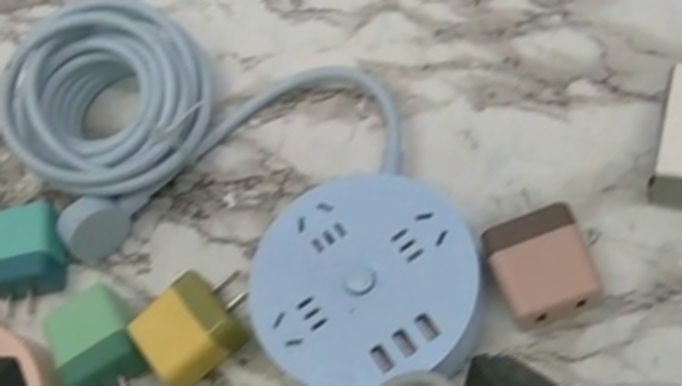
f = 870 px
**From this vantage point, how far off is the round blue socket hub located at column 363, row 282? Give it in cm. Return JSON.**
{"answer_cm": 39.6}

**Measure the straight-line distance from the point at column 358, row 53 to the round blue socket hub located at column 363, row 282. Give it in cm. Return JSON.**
{"answer_cm": 14.8}

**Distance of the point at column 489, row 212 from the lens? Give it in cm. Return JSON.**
{"answer_cm": 42.8}

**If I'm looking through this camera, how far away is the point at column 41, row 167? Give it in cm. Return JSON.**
{"answer_cm": 44.2}

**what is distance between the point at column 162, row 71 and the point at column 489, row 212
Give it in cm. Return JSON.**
{"answer_cm": 18.7}

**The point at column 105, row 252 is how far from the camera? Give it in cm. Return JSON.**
{"answer_cm": 46.7}

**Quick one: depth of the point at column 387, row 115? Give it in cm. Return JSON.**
{"answer_cm": 44.6}

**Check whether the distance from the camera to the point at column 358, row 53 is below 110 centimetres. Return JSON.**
{"answer": true}

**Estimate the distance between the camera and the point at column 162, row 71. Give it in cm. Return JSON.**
{"answer_cm": 46.7}

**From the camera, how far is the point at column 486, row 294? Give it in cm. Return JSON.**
{"answer_cm": 40.9}

